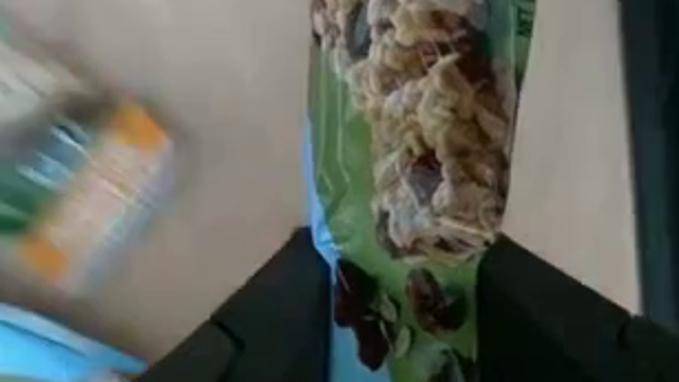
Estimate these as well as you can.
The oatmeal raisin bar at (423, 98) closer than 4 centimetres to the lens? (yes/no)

no

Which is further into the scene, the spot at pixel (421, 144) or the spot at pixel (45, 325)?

the spot at pixel (45, 325)

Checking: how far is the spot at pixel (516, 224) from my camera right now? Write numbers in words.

fourteen centimetres

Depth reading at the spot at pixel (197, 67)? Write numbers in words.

thirteen centimetres

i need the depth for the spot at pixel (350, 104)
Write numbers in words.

nine centimetres

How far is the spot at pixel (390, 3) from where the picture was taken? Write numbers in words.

eight centimetres

